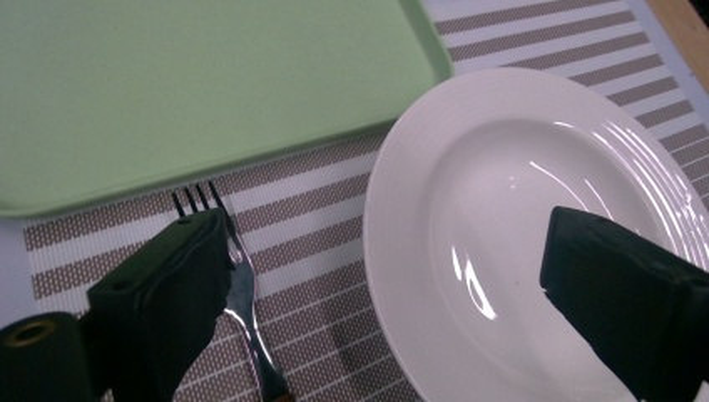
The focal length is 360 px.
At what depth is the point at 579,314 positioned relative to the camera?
8.3 cm

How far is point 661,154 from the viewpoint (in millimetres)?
222

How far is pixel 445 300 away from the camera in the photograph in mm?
187

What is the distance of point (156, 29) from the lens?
208mm

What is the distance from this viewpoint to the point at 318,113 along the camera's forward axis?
0.704 feet

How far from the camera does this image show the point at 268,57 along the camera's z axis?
219mm

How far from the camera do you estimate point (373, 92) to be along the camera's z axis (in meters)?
0.228

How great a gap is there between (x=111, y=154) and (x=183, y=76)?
0.190 feet

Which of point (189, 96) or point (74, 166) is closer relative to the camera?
point (74, 166)

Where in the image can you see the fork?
[238, 285]

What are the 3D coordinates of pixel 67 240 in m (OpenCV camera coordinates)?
(-0.134, 0.019, 0.169)

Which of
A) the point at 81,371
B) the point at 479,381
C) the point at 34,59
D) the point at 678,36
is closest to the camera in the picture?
the point at 81,371

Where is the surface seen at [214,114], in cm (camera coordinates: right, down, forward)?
(-7.7, -4.8, 20.1)

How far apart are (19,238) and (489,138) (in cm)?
24.4

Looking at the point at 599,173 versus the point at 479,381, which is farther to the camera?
the point at 599,173

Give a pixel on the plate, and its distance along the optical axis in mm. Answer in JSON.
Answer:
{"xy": [502, 210], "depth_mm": 218}

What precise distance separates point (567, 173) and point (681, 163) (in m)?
0.117

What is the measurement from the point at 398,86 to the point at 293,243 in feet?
0.398

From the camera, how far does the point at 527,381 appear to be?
0.182m
